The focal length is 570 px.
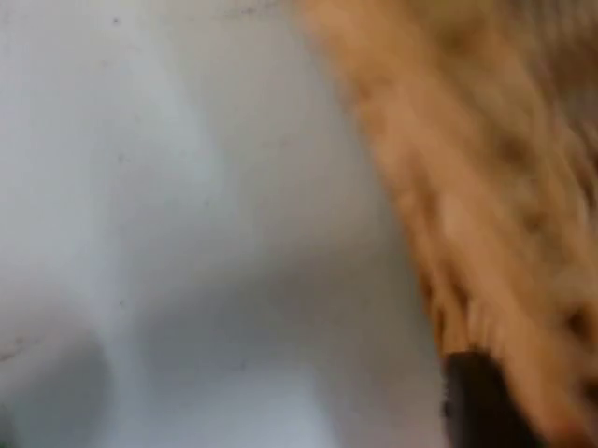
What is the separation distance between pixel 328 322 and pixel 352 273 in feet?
0.044

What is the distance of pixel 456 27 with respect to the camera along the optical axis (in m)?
0.140

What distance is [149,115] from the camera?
12.4 cm

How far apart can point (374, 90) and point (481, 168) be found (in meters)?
0.032

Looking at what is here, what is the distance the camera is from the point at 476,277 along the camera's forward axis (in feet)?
0.437

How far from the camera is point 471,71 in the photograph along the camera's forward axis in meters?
0.140

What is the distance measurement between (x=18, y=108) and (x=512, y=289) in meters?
0.110

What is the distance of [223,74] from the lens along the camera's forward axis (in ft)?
0.425

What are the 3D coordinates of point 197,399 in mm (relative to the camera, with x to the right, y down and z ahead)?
(-23, 37, 128)

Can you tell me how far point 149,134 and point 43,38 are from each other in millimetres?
27

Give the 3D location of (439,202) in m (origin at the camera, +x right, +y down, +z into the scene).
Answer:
(0.033, -0.008, 0.137)

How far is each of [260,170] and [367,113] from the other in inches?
1.20

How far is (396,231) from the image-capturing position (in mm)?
145

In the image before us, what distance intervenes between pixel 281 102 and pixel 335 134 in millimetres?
15

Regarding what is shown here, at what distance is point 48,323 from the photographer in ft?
0.384

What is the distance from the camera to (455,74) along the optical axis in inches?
5.48

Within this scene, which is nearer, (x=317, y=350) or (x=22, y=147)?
(x=22, y=147)

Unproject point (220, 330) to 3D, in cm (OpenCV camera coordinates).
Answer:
(-1.9, 2.2, 13.0)

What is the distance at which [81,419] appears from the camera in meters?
0.120

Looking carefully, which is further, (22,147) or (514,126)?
(514,126)
